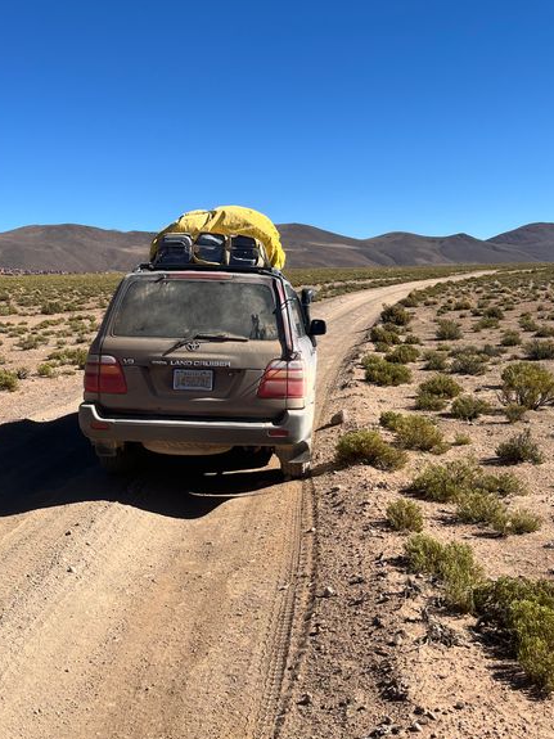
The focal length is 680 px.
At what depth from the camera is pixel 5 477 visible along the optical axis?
763 cm

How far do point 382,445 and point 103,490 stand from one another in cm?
314

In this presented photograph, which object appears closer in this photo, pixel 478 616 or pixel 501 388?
pixel 478 616

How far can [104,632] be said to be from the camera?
4.40m

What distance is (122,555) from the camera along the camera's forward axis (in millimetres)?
5445

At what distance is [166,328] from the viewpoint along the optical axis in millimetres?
6496

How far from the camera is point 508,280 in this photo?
200 ft

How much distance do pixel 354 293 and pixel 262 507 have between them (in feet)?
141

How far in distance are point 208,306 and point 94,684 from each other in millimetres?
3582

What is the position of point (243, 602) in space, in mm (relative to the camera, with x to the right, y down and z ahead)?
(-219, 1545, 4744)

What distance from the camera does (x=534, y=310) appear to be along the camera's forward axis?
31238 mm

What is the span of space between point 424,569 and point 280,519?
1.58m

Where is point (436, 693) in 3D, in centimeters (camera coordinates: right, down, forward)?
(83, 166, 367)

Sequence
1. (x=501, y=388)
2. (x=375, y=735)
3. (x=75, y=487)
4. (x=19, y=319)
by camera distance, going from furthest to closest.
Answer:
(x=19, y=319)
(x=501, y=388)
(x=75, y=487)
(x=375, y=735)

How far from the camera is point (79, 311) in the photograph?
3574cm

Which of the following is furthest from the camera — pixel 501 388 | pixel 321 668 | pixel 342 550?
pixel 501 388

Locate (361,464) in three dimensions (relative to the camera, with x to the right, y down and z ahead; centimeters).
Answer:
(98, 108, 792)

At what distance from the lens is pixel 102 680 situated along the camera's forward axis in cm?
393

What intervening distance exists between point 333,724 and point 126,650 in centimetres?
136

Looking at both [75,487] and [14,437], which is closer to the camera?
[75,487]

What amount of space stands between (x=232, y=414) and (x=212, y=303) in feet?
3.67

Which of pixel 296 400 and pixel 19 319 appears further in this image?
pixel 19 319

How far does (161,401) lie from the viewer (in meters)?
6.27
